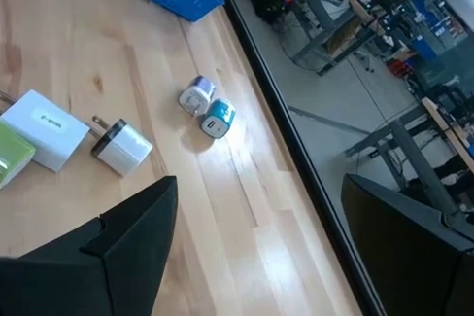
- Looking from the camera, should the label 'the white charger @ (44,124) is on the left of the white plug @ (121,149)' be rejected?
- No
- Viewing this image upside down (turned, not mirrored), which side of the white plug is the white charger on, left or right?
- Right
